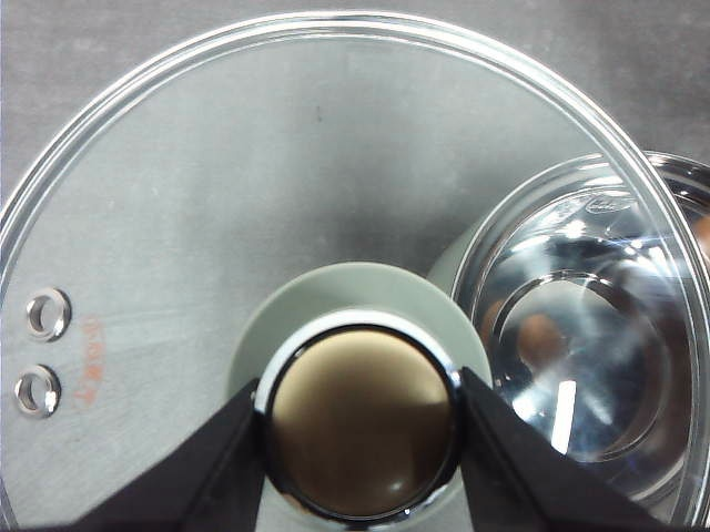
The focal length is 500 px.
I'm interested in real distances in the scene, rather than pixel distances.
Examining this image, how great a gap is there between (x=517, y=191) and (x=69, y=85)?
405mm

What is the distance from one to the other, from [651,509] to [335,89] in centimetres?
40.9

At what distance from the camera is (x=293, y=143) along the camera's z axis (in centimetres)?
45.1

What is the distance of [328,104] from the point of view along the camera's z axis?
1.519 feet

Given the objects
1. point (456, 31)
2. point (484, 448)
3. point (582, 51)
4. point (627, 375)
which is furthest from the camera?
point (582, 51)

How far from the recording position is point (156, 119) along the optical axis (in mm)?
449

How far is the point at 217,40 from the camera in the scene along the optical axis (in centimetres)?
15.7

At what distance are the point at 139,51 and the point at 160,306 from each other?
242 mm

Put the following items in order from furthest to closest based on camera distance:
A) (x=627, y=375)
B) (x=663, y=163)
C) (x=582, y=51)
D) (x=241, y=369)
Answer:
(x=582, y=51) → (x=627, y=375) → (x=663, y=163) → (x=241, y=369)

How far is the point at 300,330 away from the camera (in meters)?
0.10

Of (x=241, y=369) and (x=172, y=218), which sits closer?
(x=241, y=369)

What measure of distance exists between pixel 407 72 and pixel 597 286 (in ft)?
0.84

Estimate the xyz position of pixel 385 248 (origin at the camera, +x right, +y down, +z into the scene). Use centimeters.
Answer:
(1.4, -1.4, 43.0)

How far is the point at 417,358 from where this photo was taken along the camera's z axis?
104 millimetres

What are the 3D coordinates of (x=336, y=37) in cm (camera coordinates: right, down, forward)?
(-1.1, -7.6, 16.8)

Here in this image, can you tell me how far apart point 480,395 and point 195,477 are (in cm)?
5.9

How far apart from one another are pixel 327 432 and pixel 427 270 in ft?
1.09

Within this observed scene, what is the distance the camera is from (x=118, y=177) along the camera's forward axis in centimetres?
43.3

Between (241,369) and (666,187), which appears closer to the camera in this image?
(241,369)

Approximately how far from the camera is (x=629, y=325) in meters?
0.38

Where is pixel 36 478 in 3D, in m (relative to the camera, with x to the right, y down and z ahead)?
(-0.243, 0.156, 0.367)

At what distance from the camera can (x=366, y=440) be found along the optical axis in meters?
0.10
